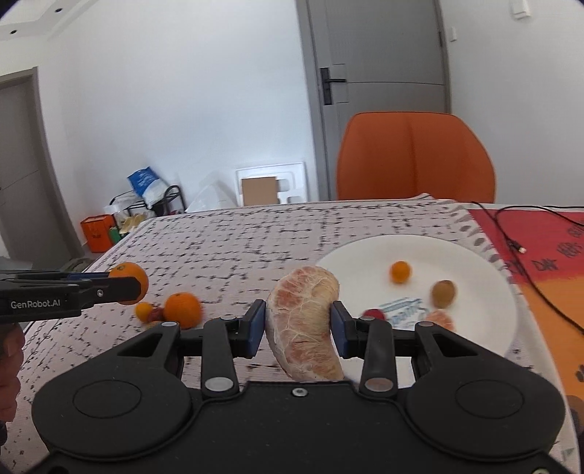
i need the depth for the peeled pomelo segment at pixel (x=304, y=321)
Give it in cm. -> It's 12.1 centimetres away.
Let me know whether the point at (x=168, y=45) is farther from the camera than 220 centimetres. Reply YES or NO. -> NO
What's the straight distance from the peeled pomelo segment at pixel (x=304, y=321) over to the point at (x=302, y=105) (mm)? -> That's roughly 1638 millimetres.
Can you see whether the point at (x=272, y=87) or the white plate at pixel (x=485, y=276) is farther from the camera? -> Looks like the point at (x=272, y=87).
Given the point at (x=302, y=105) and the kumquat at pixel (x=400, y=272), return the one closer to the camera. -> The kumquat at pixel (x=400, y=272) is nearer.
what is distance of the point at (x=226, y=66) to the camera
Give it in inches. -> Close to 56.5 inches.
